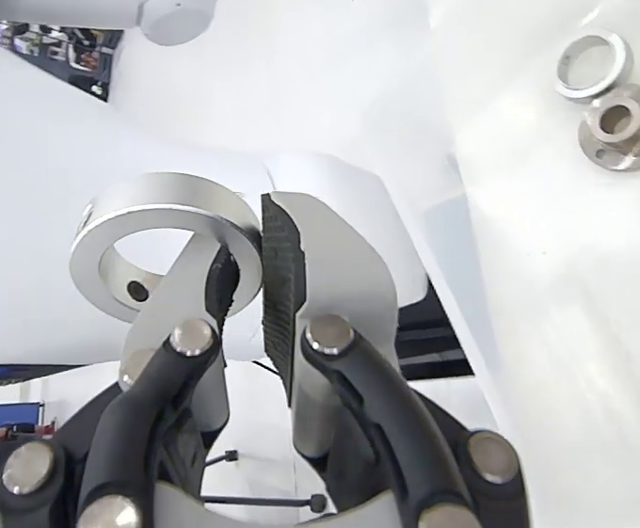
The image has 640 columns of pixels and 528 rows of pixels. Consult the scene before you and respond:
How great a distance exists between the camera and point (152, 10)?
498mm

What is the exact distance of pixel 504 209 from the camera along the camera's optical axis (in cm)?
36.7

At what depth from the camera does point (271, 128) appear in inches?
80.11

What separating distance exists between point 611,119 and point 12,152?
0.386 m

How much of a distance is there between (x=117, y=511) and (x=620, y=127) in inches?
13.37

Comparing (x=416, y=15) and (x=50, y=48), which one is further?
(x=50, y=48)

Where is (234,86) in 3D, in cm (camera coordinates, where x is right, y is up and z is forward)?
(-49.5, 96.8, 238.4)

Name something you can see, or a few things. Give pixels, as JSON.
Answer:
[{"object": "silver ring", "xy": [158, 197]}]

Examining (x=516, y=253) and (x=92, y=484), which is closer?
(x=92, y=484)

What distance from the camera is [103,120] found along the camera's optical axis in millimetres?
328

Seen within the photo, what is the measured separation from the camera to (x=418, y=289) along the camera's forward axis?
1.568 ft

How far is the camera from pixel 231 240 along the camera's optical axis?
116 millimetres

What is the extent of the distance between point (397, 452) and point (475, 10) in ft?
1.420

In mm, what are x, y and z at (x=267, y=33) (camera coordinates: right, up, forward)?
(-279, 1126, 2118)

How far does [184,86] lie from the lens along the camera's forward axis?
9.694 feet

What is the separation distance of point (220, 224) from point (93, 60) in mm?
4868

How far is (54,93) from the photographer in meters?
0.304

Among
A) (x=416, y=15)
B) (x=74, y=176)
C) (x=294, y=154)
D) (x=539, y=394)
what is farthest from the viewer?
(x=416, y=15)
